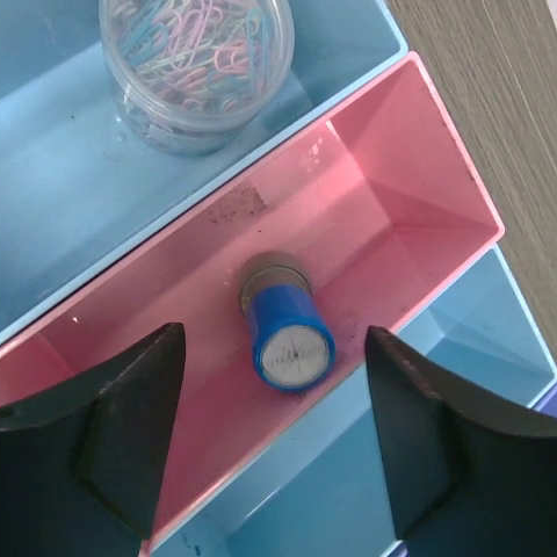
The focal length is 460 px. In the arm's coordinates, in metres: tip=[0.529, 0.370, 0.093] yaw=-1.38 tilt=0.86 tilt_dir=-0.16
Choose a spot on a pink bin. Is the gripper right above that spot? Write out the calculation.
Pink bin: pixel (374, 196)
Going straight down, the gripper lands at: (272, 332)
Gap right in the image ≈ 0.074 m
Gap up in the image ≈ 0.052 m
Image right, in the arm's axes = (cos(yaw), sin(yaw)) = (cos(-1.38), sin(-1.38)) = (0.190, -0.982)
Image up, in the arm's axes = (-sin(yaw), cos(yaw)) = (0.982, 0.190)
Move = gap right × image right + gap up × image up = 0.074 × (0.190, -0.982) + 0.052 × (0.982, 0.190) = (0.065, -0.063) m
Goal = tip + move = (0.529, 0.370) + (0.065, -0.063) = (0.594, 0.307) m
Distance to move = √(0.065² + (-0.063)²) = 0.091 m
Lined up (within 0.02 m)? 0.091 ≥ 0.02, so no
